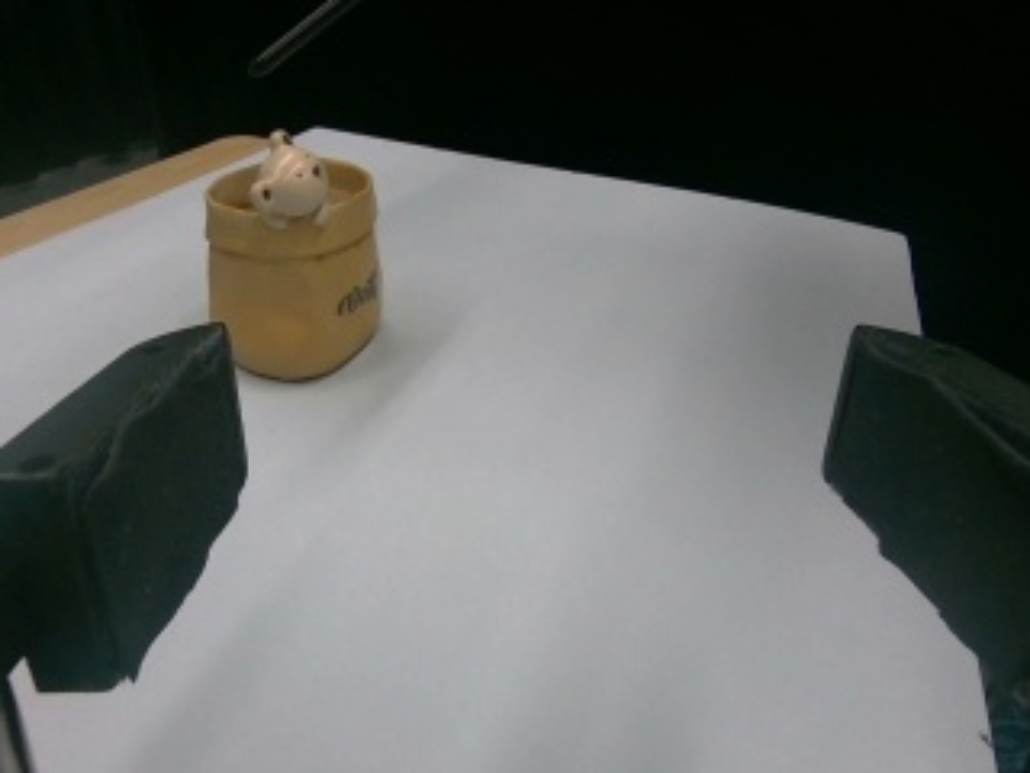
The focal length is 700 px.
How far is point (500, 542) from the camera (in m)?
0.25
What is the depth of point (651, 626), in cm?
22.2
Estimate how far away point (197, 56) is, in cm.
122.0
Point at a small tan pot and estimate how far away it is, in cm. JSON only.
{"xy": [294, 275], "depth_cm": 29.2}
